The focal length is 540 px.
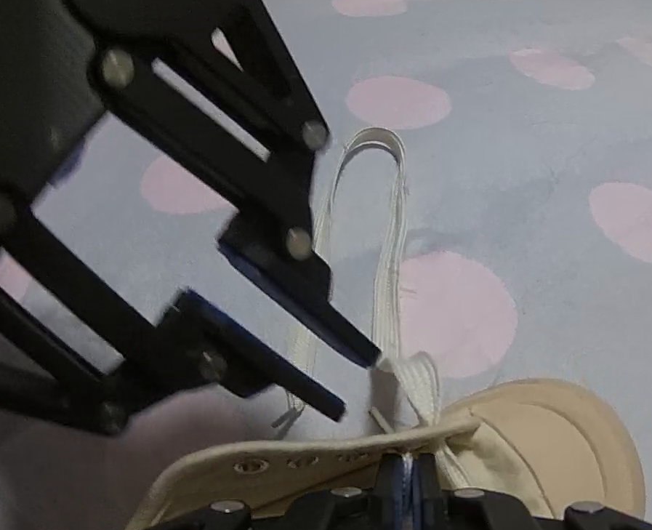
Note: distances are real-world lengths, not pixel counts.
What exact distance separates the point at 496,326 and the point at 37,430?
244 mm

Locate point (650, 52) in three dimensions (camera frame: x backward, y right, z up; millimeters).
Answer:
(-477, 329, 240)

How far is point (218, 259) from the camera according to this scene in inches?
12.04

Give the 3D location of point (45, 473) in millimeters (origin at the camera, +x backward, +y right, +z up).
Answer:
(-231, -142, -95)

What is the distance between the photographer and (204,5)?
0.369ft

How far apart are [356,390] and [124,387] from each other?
0.486 ft

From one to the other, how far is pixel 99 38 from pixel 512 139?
0.32m

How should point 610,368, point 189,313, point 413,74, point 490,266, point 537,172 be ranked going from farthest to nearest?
point 413,74
point 537,172
point 490,266
point 610,368
point 189,313

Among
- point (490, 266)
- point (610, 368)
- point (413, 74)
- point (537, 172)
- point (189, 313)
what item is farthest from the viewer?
point (413, 74)

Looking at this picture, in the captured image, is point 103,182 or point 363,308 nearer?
point 363,308

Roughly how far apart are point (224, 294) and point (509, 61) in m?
0.32

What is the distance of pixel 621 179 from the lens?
342 mm

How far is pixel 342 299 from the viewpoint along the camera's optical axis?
284mm

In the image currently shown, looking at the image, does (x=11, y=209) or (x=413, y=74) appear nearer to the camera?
(x=11, y=209)

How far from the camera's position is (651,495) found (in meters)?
0.21

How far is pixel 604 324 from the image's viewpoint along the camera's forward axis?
26.8cm

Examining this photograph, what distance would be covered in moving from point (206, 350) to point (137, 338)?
0.059ft

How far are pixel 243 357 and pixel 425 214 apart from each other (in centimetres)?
21.0

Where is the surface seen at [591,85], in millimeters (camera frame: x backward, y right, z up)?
(-419, 222, 164)

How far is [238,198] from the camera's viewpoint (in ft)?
0.41

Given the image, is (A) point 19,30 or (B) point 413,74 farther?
(B) point 413,74

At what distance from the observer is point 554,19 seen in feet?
1.65

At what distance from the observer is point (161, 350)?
4.68 inches
